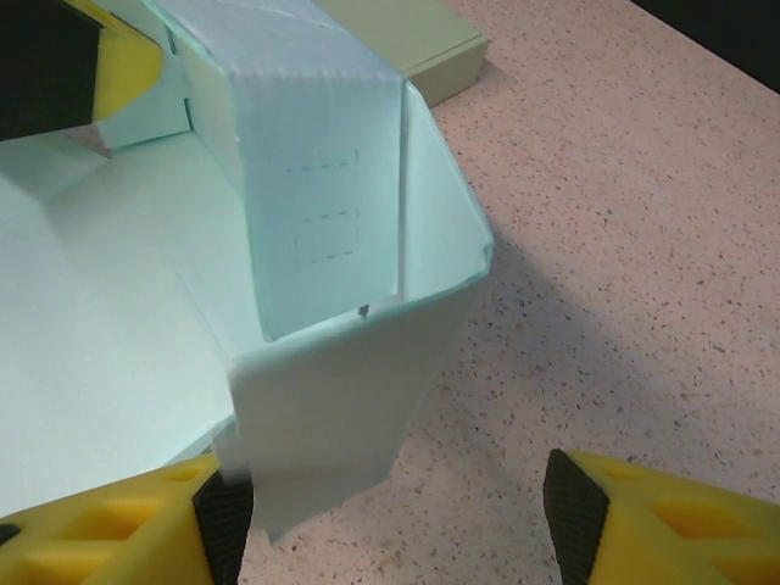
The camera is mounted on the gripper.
How far to the left or right of where the gripper is pointing is the green box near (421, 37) (cm)?
right: 1.7
Along the approach direction, how far is the green box past the fingertips (cm)? Number only.
30.7
Determine, in the wrist camera frame, whether the TCP must shift up or down to point straight at the green box.
up
